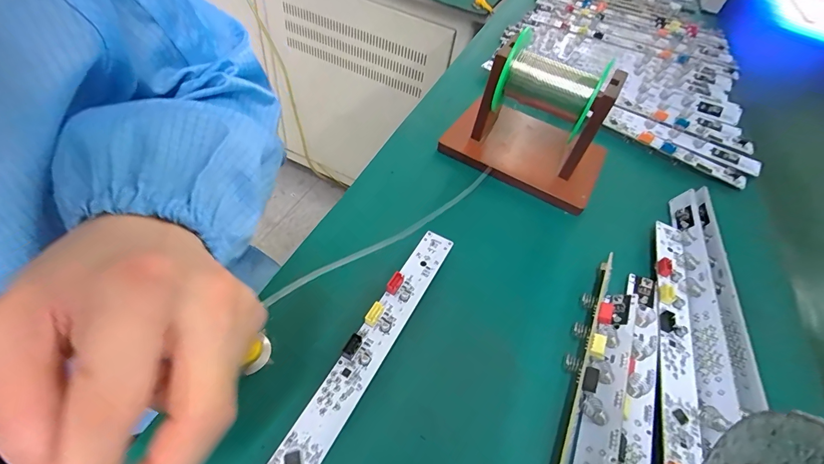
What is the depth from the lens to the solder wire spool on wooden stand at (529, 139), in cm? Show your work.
Opposite edges: (440, 137), (586, 206)
Real span across the view ≈ 14.0 cm
Apparent span = √((586 - 440)² + (206 - 137)²) = 161 px
Focal length ≈ 370 px
Distance = focal length × real span / apparent span = 370 × 14.0 / 161 = 32.2 cm
